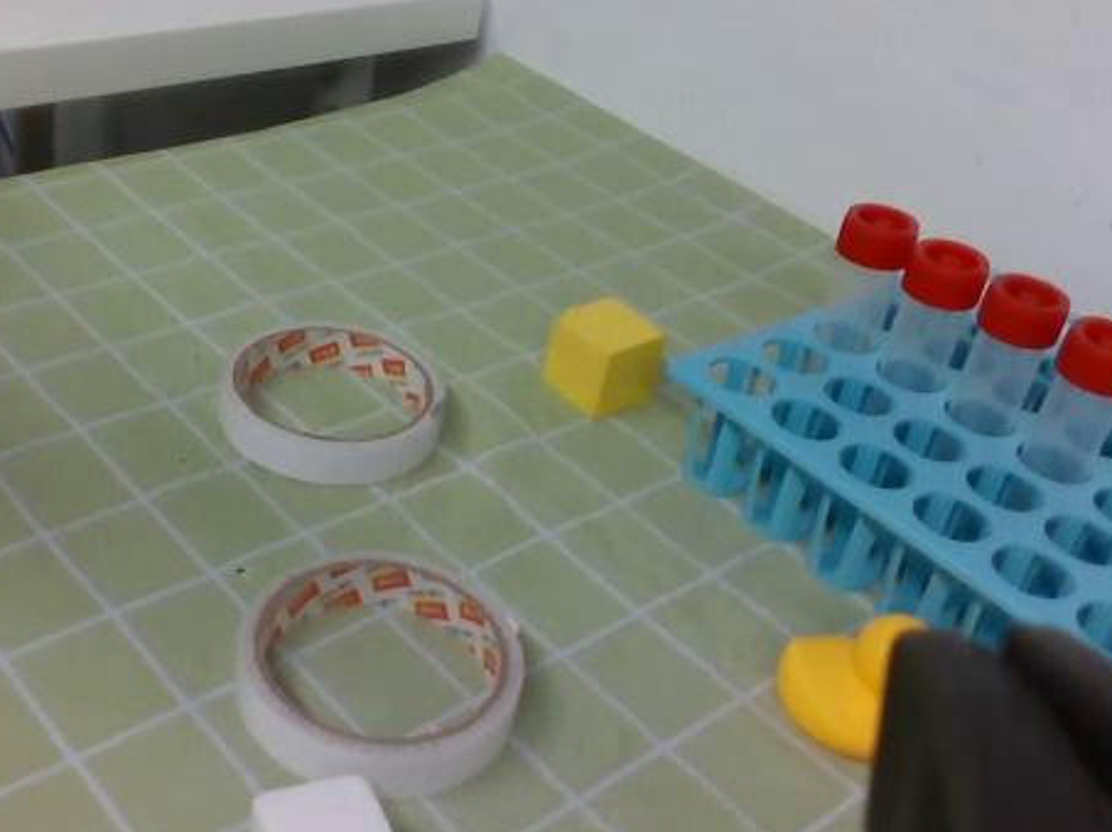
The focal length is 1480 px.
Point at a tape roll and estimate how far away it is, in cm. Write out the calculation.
Location: (420, 764)
Edge pixels: (242, 642), (517, 704)
Size in pixels = sqrt((517 - 242)^2 + (704 - 642)^2) = 282 px
Actual size ≈ 9.3 cm
Depth = focal length * actual size / size in pixels = 1480 * 9.3 / 282 = 48.8 cm
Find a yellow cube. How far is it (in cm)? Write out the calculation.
Location: (607, 347)
Edge pixels: (587, 412), (621, 302)
Size in pixels = sqrt((621 - 587)^2 + (412 - 302)^2) = 115 px
Actual size ≈ 5.3 cm
Depth = focal length * actual size / size in pixels = 1480 * 5.3 / 115 = 68.2 cm
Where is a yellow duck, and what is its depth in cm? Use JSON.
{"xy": [830, 673], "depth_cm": 50.1}
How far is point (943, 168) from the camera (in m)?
0.739
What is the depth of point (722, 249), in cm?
79.0
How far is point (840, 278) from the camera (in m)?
0.599
